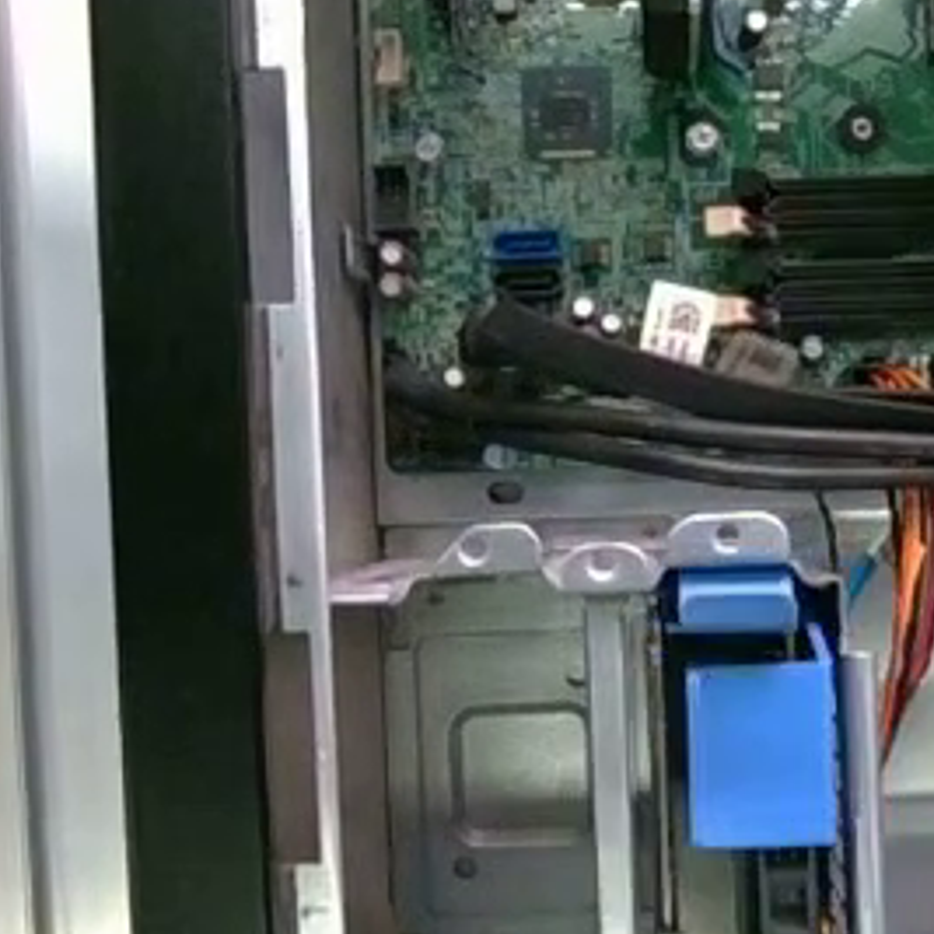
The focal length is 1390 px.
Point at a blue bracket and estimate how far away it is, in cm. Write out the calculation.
Location: (757, 718)
Edge pixels: (747, 569), (771, 848)
Size in pixels = √((771 - 747)² + (848 - 569)²) = 280 px
True size ≈ 4.0 cm
Depth = focal length · true size / size in pixels = 1390 · 4.0 / 280 = 19.9 cm
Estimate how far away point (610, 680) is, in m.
0.203
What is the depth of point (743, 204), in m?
0.323
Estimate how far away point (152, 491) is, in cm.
18.1
